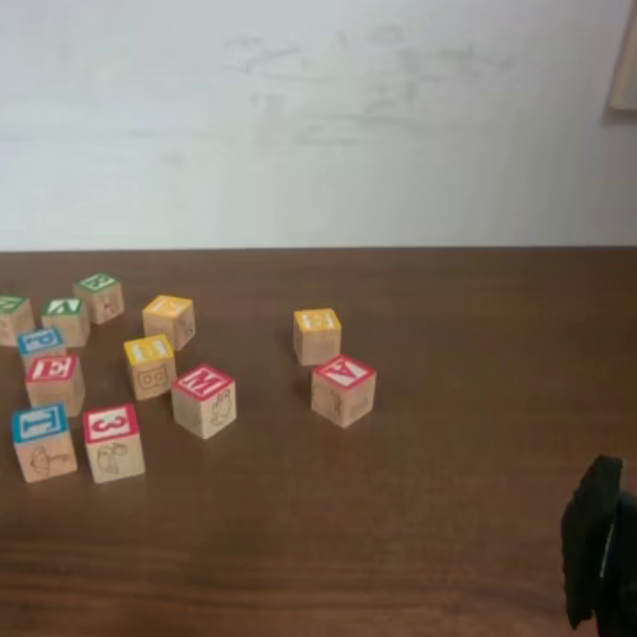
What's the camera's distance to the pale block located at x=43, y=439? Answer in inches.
12.8 in

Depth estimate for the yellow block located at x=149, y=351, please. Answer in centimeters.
39.9 cm

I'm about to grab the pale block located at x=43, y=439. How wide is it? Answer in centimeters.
3.0 cm

